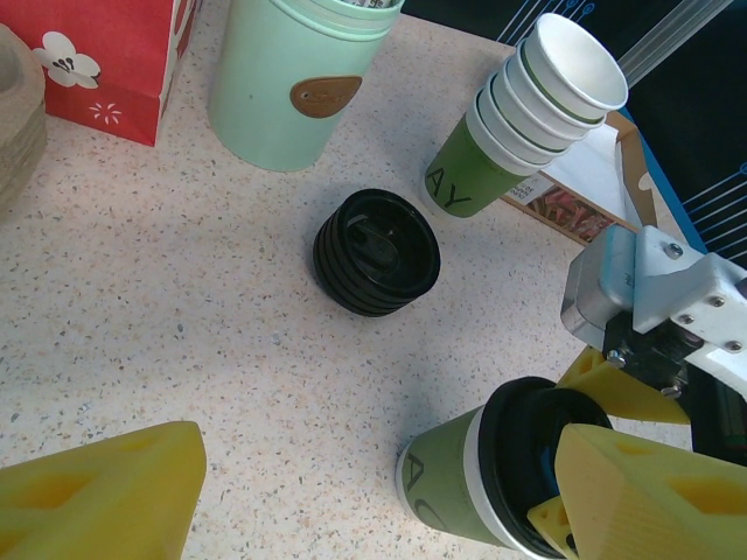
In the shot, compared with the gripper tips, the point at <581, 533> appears lower.
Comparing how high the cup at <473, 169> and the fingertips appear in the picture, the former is higher.
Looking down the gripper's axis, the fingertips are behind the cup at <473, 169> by 320 mm.
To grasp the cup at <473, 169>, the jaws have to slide right.
